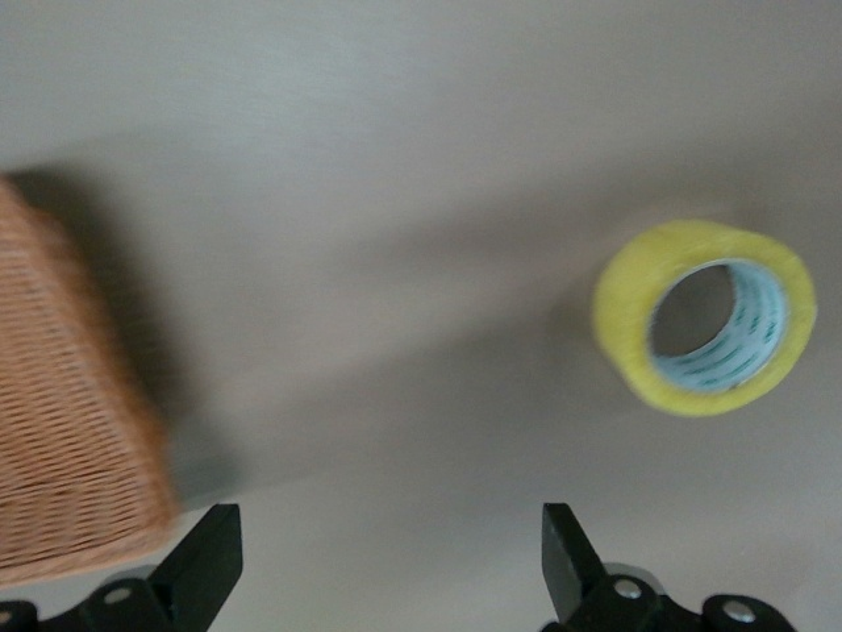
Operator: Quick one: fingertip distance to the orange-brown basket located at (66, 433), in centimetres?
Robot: Looks like 29.0 cm.
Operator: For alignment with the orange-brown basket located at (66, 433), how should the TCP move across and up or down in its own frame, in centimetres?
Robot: Move 23.1 cm to the left and 2.8 cm down.
